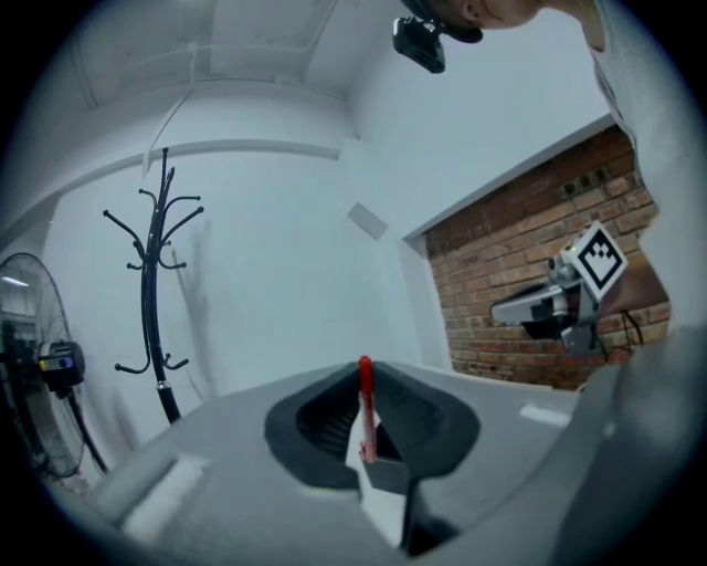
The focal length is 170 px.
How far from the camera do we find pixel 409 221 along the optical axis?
2.515 ft

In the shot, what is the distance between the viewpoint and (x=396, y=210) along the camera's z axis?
828 millimetres

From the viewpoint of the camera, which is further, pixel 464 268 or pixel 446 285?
pixel 446 285

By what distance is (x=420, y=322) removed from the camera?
78.1cm

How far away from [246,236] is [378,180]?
0.748m

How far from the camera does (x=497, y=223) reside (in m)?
0.531

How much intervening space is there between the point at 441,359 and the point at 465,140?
3.299ft

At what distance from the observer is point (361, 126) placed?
3.149ft

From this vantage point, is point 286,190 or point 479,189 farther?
point 286,190

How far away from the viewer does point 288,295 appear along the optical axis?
0.682m

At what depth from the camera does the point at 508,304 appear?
0.183 metres

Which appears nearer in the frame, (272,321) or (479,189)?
(479,189)

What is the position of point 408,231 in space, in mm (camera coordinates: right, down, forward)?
(248, -244, 790)

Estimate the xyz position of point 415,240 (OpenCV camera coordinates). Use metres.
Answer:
(0.320, -0.223, 0.882)

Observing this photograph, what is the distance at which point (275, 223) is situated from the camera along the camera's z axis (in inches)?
28.17

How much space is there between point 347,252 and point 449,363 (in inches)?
32.02

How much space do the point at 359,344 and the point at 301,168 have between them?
1.023 metres
